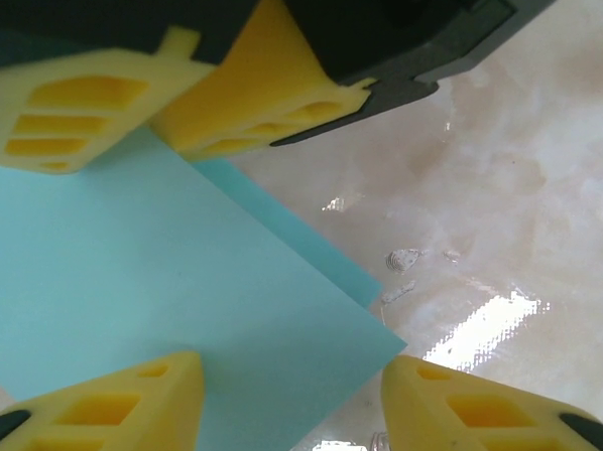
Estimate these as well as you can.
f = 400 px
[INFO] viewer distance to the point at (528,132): 12.3 centimetres
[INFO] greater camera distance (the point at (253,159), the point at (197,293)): the point at (253,159)
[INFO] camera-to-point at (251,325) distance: 9.2 centimetres
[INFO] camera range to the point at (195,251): 9.2 centimetres
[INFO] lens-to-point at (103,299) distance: 9.7 centimetres
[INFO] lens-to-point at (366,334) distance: 9.0 centimetres
